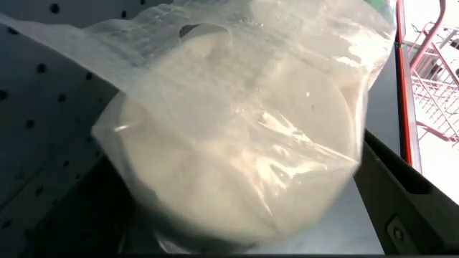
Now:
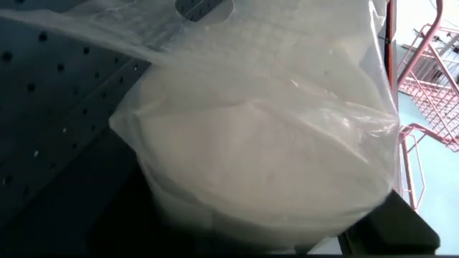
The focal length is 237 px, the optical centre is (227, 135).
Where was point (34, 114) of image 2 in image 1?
[34, 152]
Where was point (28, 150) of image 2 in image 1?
[28, 190]
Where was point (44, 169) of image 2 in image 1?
[46, 207]
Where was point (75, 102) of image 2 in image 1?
[78, 132]
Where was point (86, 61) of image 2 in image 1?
[89, 88]
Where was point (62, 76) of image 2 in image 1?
[63, 107]
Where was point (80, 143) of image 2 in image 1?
[84, 173]
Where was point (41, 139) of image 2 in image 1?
[42, 176]
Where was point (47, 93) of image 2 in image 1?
[47, 127]
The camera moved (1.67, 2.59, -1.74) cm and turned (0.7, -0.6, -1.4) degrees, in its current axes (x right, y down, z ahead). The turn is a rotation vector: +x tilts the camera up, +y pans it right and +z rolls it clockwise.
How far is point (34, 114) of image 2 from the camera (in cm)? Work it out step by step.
Match in image 1: (34, 152)
Lens distortion: small
Corrected for the turn = (34, 152) rotated by (-0.7, 0.6, 1.4) degrees = (38, 150)
Shift in y = 150 - 114 = 36 px
Pixels from centre = 150 - 135 = 15 px
Depth = (focal length * move down - pixels from centre * move ahead) / shift = (237 * 2.59 - 15 * (-1.74)) / 36 = (613.83 - (-26.1)) / 36 = 639.93 / 36 = 17.8 cm
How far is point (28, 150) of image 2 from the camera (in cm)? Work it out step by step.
Match in image 1: (28, 190)
Lens distortion: small
Corrected for the turn = (28, 190) rotated by (-0.7, 0.6, 1.4) degrees = (30, 188)
Shift in y = 188 - 150 = 38 px
Pixels from centre = 188 - 135 = 53 px
Depth = (focal length * move down - pixels from centre * move ahead) / shift = (237 * 2.59 - 53 * (-1.74)) / 38 = (613.83 - (-92.22)) / 38 = 706.05 / 38 = 18.6 cm
